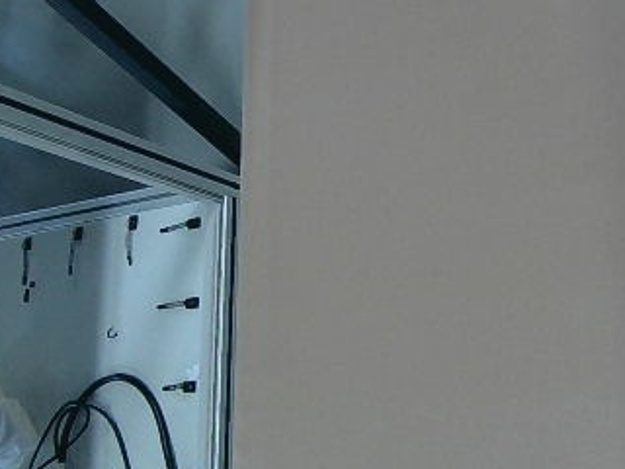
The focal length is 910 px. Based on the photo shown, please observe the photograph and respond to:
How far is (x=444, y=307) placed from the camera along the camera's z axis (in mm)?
438

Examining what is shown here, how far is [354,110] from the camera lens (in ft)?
1.619

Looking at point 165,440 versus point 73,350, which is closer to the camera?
point 165,440

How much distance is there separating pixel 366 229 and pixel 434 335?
0.231 feet

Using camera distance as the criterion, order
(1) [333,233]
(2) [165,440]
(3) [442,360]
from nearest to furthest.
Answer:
(3) [442,360] < (1) [333,233] < (2) [165,440]

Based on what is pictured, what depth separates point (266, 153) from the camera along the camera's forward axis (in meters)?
0.520

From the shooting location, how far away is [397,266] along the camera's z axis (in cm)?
45.8

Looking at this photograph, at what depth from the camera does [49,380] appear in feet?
4.753

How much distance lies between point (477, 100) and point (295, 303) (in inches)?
5.65

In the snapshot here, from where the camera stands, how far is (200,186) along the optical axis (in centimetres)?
126.9

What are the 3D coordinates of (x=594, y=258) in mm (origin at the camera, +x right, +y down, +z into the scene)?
(128, 11, 401)

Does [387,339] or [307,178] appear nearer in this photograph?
[387,339]

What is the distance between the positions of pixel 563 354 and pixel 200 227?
39.59 inches

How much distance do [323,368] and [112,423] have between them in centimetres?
95.1

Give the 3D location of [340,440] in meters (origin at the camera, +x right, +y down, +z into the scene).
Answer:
(0.014, 0.101, 0.451)

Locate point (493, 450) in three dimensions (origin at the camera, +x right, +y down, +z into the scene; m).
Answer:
(0.081, 0.097, 0.405)

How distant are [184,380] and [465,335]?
924 millimetres

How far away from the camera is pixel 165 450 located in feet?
4.194

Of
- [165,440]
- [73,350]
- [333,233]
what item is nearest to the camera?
[333,233]

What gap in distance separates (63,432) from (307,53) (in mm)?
1026

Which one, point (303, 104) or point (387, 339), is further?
point (303, 104)

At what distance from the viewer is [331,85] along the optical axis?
505 mm

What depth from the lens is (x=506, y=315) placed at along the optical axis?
419mm
